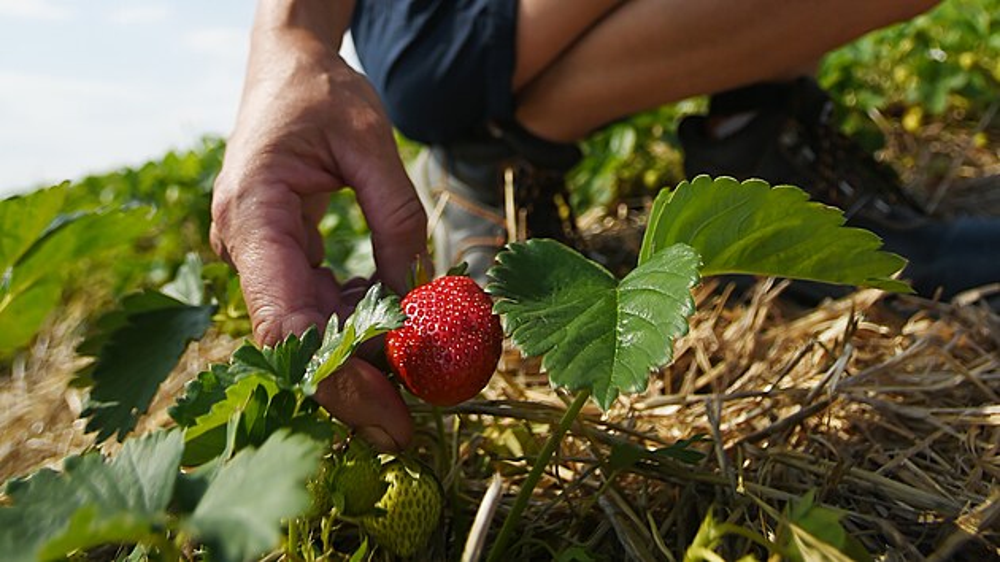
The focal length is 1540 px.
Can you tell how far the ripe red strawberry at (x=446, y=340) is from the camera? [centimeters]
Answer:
Roughly 44cm from the viewpoint.
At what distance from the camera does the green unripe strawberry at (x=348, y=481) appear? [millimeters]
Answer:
Estimated at 432mm.
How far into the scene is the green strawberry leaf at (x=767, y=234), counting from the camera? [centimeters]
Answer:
It's about 43cm away.
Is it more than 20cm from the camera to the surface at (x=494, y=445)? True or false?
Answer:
true
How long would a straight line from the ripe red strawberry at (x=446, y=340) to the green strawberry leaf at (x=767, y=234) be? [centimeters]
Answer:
Roughly 10cm.
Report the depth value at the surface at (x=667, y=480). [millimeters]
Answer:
Around 484mm.
